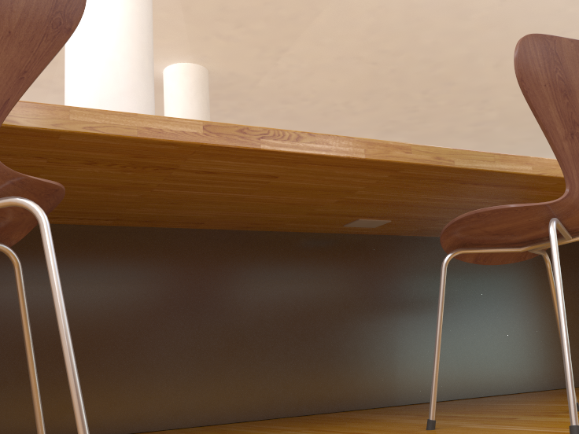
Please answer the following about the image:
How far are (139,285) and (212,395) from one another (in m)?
0.37

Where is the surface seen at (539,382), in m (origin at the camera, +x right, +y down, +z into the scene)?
(0.90, 0.60, 2.51)

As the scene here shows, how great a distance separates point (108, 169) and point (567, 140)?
2.92 ft

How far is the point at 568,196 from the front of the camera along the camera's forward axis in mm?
1231

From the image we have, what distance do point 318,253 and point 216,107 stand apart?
5528 millimetres

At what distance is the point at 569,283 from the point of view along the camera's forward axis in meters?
2.70

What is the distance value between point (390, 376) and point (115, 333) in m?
0.89

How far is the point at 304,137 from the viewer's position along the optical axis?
1.43m

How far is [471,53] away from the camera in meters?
6.69

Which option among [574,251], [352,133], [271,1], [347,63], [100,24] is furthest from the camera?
[352,133]

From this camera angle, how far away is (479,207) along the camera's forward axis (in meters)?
2.02

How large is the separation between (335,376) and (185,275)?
1.86 feet

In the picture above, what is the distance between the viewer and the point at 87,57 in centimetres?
328

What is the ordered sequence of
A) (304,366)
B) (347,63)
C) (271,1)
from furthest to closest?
1. (347,63)
2. (271,1)
3. (304,366)

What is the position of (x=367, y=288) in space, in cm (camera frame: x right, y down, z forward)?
(26, 23, 228)

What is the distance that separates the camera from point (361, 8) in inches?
230

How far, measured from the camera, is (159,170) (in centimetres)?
146

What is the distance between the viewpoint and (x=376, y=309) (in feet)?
7.46

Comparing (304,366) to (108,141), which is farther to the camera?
(304,366)

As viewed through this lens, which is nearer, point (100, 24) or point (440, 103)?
point (100, 24)

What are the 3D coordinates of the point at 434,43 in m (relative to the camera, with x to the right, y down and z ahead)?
(1.35, -1.62, 6.47)

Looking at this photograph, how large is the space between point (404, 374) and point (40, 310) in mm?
1146

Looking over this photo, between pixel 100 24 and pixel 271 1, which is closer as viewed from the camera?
pixel 100 24
